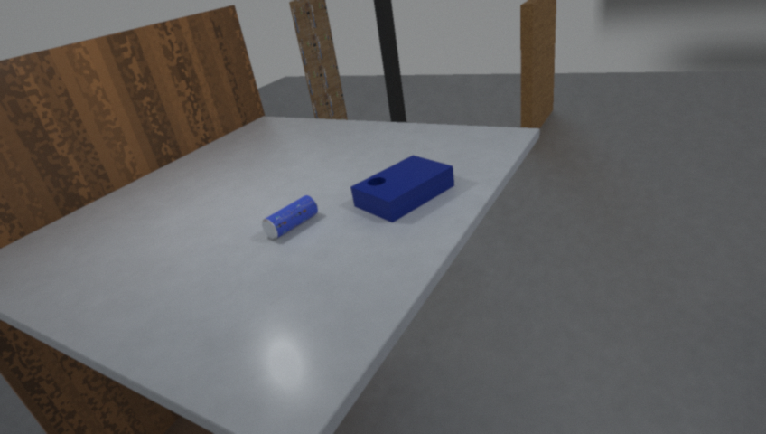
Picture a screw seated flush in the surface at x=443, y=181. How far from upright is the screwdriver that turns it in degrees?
90
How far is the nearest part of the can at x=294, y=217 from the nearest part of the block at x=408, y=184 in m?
0.09
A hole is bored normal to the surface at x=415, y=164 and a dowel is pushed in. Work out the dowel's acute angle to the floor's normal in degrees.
0
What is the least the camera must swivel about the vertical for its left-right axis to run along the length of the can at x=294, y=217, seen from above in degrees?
49
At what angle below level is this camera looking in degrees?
29
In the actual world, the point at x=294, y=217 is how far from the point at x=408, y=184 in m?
0.28
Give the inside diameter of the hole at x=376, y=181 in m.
0.05
